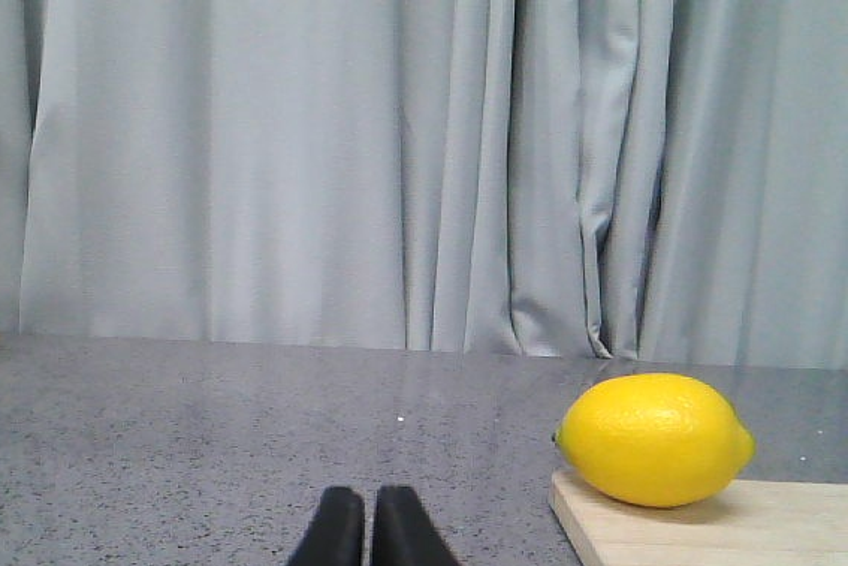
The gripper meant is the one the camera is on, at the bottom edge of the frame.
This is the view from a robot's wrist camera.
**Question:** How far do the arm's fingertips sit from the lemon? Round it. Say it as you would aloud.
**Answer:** Twenty-seven centimetres.

